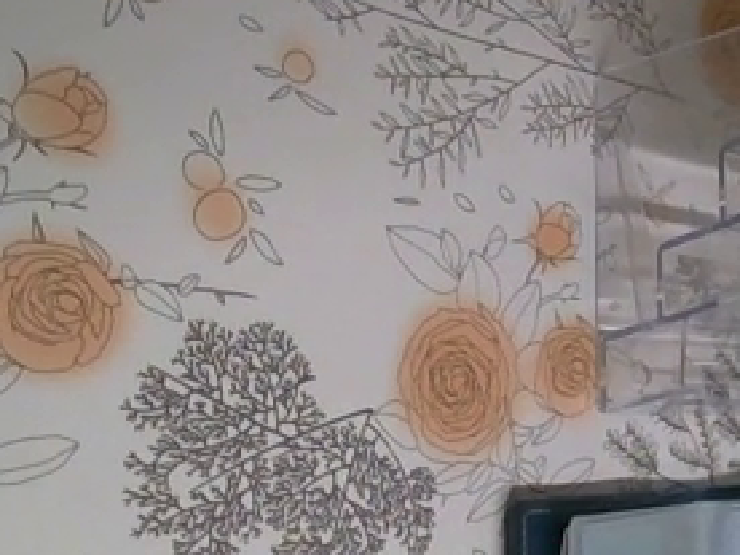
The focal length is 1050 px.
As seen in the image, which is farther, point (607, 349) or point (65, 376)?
point (607, 349)

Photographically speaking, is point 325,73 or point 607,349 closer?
point 325,73

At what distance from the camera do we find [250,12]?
24.9cm

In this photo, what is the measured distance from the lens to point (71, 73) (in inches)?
8.83

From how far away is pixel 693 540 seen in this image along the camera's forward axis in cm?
30.3

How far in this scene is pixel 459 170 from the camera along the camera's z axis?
11.05 inches

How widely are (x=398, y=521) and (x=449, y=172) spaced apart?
92 mm

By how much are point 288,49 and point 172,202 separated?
0.159ft

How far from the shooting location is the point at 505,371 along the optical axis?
283mm

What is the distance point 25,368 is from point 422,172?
0.363 ft

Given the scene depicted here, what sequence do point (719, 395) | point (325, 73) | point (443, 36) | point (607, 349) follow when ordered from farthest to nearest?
point (719, 395) → point (607, 349) → point (443, 36) → point (325, 73)

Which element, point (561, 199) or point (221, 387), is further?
point (561, 199)

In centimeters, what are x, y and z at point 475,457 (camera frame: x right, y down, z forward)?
(2.8, 4.8, 27.4)

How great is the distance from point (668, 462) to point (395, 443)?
0.349ft

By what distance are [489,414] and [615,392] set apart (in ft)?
0.163

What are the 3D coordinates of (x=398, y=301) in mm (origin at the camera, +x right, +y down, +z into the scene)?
(8, 6, 265)

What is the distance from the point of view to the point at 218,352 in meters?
0.236

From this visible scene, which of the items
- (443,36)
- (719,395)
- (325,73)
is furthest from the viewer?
(719,395)

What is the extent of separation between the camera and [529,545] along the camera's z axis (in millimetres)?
273

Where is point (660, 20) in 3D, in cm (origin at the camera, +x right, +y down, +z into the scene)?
(9.4, -8.3, 33.5)

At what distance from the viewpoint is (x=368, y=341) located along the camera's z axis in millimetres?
259

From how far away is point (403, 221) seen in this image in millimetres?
268

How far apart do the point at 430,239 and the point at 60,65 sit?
9.8 centimetres
